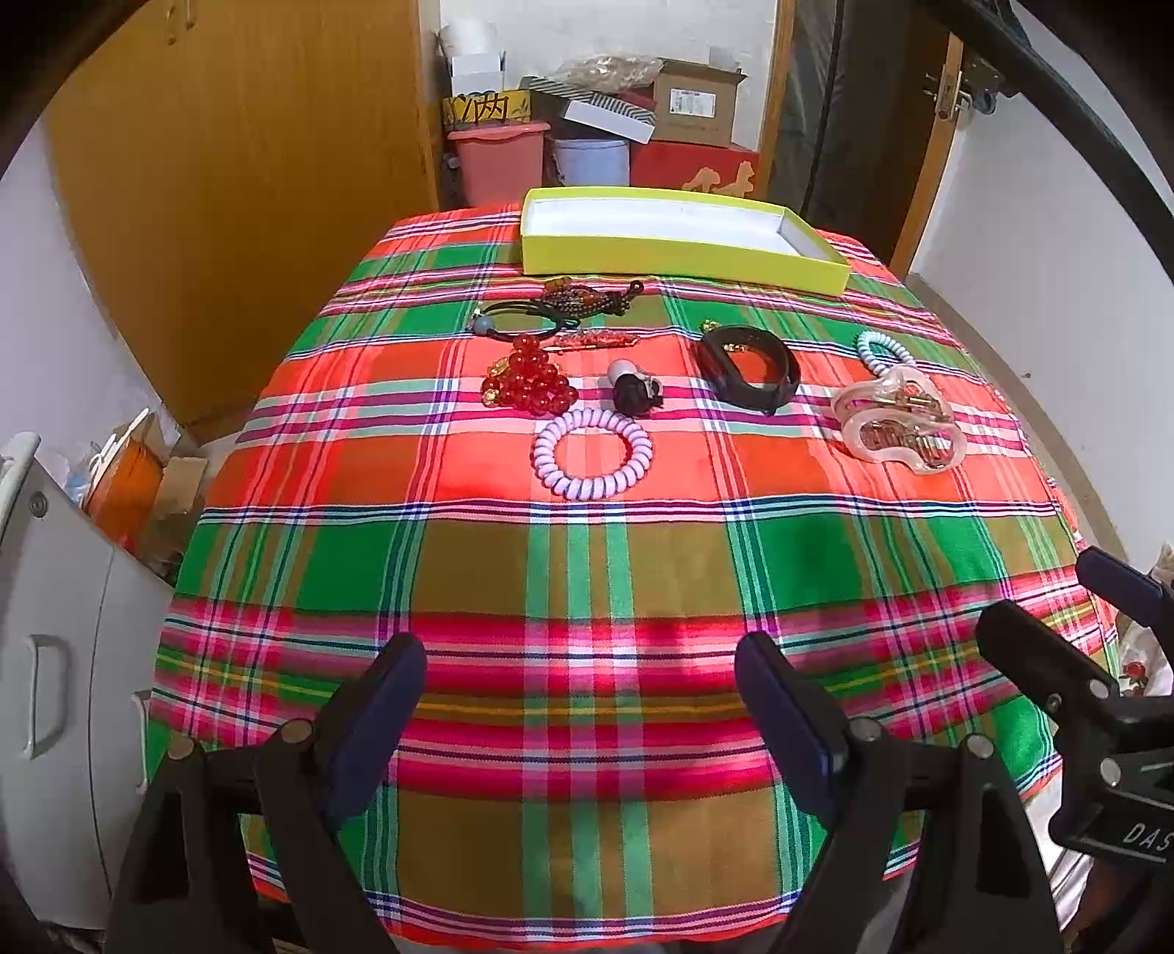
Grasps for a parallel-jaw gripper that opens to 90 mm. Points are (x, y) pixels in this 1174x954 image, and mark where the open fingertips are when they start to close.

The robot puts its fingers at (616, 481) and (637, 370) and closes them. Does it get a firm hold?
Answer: Yes

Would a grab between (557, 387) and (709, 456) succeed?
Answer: No

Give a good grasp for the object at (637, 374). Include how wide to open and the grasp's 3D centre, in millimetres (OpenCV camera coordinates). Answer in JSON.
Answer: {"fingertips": [[602, 484], [649, 368]], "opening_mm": 86, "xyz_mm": [23, -45, 215]}

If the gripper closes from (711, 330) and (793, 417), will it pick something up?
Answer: Yes

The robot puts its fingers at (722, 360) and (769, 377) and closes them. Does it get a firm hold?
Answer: No

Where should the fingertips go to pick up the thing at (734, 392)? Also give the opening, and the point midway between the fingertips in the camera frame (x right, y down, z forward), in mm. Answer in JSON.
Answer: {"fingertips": [[678, 346], [812, 394]], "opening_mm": 85, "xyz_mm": [96, -84, 243]}

